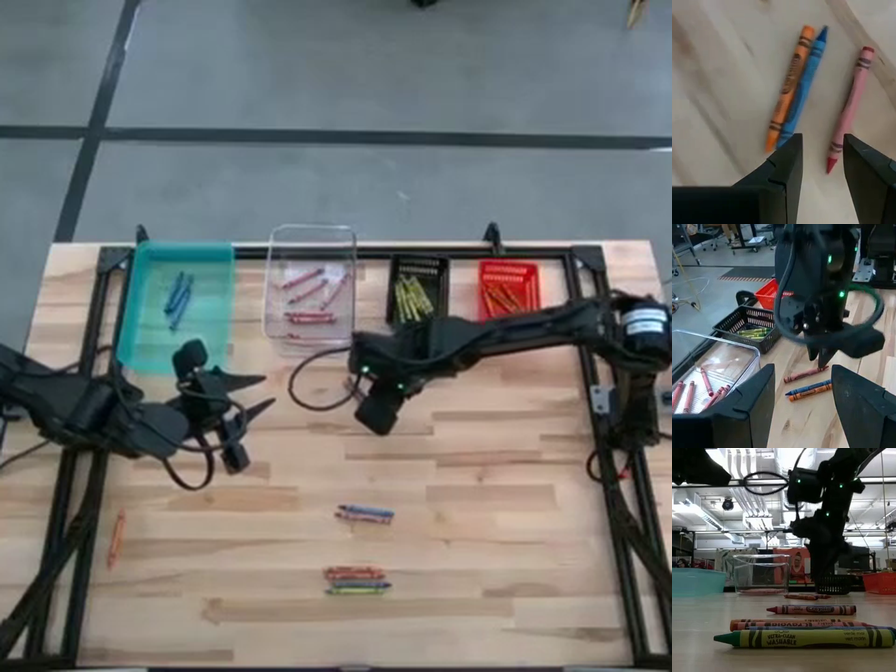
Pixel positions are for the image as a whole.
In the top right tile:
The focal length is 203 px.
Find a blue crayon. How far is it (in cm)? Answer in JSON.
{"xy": [804, 86], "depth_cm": 13.9}
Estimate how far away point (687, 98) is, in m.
0.148
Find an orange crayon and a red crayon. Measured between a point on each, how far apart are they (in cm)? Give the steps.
Orange crayon: at (790, 84), depth ≈ 14.0 cm
Red crayon: at (850, 107), depth ≈ 14.2 cm
Difference in the image plane ≈ 4.4 cm
Depth difference = 14.2 − 14.0 = 0.2 cm
Distance = √(difference in the image plane² + depth difference²) = √(4.4² + 0.2²) = 4.4 cm
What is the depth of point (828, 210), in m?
0.150
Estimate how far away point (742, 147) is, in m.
0.149
